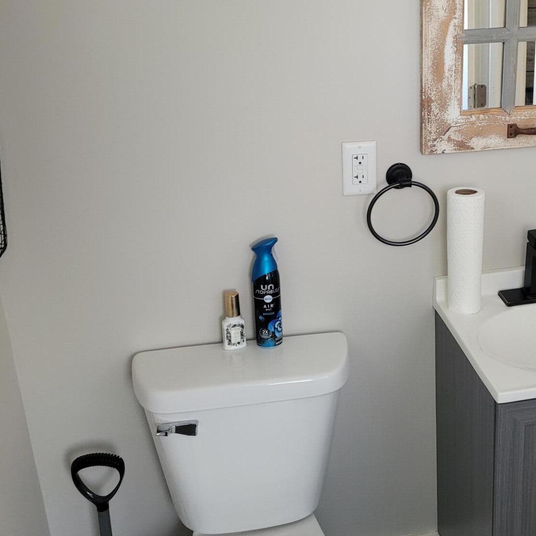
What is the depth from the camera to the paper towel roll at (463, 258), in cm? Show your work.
Edge pixels: (466, 187), (466, 314)
Real size across the view: about 27.8 cm
Size in pixels = 314 - 187 = 127 px
Focal length: about 720 px
Depth = focal length * real size / size in pixels = 720 * 27.8 / 127 = 157.6 cm
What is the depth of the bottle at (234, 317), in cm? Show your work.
Edge pixels: (229, 289), (234, 350)
Real size across the view: about 13.1 cm
Size in pixels = sqrt((234 - 229)^2 + (350 - 289)^2) = 61 px
Depth = focal length * real size / size in pixels = 720 * 13.1 / 61 = 154.6 cm
